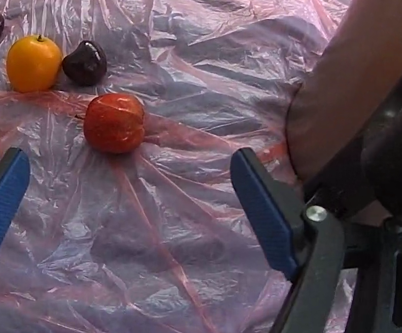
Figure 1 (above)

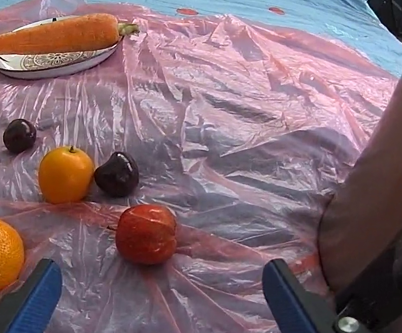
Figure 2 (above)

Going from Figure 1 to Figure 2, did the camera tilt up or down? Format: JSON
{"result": "up"}
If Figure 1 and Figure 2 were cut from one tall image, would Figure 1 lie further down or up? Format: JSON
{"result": "down"}
